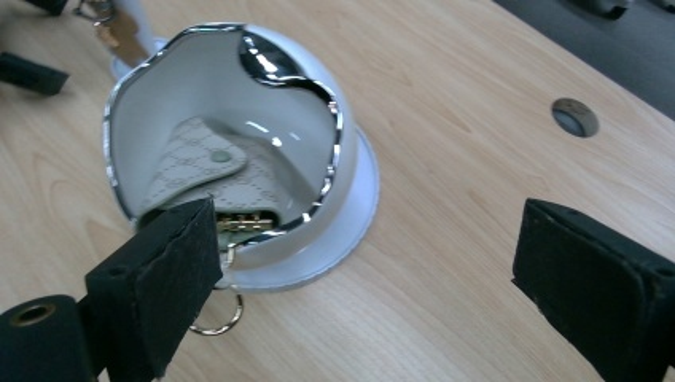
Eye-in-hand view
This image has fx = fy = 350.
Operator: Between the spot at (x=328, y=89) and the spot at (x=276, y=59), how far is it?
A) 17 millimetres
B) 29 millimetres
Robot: B)
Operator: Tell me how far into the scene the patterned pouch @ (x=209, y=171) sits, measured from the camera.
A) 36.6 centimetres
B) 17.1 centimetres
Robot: B)
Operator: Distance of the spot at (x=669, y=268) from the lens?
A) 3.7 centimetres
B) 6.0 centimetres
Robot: B)
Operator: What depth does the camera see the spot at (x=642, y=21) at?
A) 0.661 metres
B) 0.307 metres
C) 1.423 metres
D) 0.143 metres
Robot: C)
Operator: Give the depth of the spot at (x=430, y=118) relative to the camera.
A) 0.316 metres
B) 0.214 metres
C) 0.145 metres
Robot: A)
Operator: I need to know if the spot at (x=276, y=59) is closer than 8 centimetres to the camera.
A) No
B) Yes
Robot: A)
